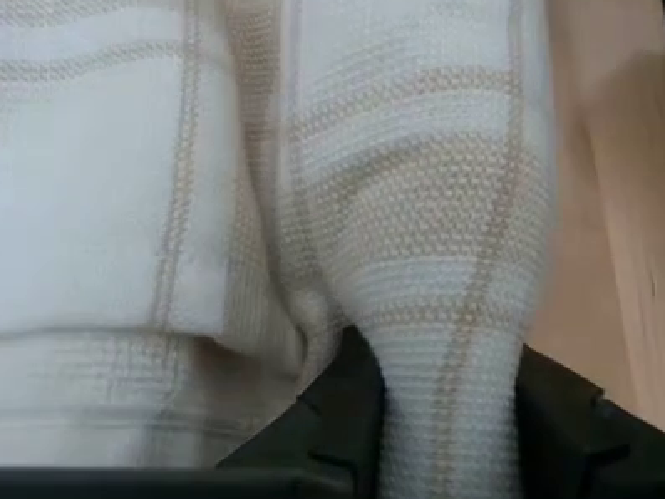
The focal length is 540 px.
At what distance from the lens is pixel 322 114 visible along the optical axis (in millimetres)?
93

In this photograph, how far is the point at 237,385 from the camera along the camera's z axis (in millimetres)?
98

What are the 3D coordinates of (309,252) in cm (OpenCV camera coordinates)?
(-0.4, 0.1, 9.6)

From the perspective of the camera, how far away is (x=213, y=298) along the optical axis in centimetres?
9.2

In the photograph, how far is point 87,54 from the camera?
0.098 m

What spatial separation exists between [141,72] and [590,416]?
0.293ft

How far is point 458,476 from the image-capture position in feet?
0.236

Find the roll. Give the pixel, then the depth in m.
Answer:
(451, 355), 0.076 m

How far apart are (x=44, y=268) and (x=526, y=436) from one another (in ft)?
0.260

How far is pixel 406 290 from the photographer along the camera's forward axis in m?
0.080

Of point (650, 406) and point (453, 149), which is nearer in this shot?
point (453, 149)

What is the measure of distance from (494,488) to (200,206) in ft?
0.211

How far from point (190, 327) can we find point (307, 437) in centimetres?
3.4

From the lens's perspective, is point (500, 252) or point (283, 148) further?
point (283, 148)

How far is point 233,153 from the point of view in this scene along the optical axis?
3.94 inches

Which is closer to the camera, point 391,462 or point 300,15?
point 391,462

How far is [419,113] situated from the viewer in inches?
3.31

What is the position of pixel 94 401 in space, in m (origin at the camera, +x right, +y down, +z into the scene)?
(-0.037, 0.024, 0.087)
